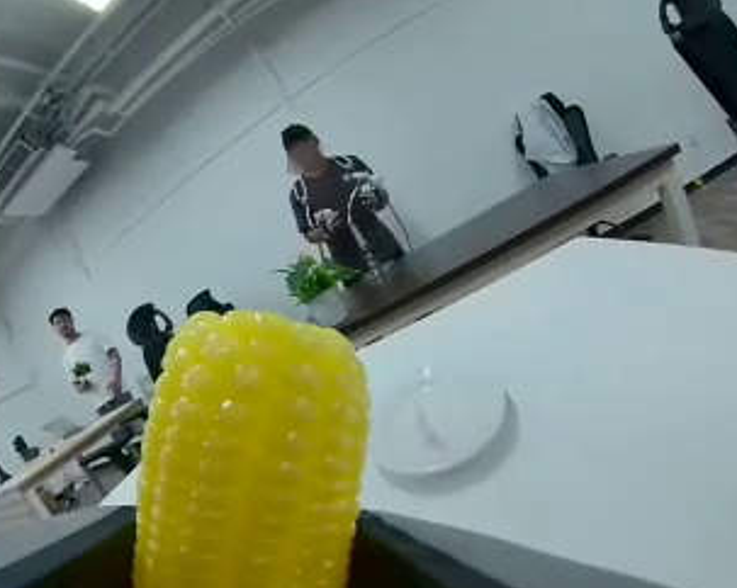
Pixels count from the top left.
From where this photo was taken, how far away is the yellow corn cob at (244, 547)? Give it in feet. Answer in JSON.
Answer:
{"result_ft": 0.2}
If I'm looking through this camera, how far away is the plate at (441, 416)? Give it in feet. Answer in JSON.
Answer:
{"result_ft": 1.1}
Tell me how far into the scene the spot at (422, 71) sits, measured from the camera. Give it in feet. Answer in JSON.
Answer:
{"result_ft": 9.2}
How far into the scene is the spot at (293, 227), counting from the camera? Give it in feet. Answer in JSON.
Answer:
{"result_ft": 10.1}
